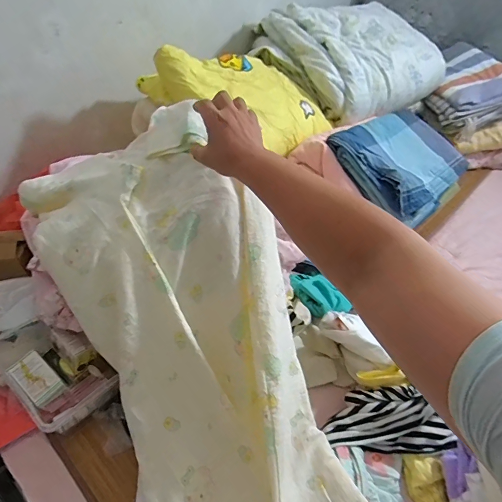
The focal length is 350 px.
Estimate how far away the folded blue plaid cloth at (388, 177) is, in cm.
89.9
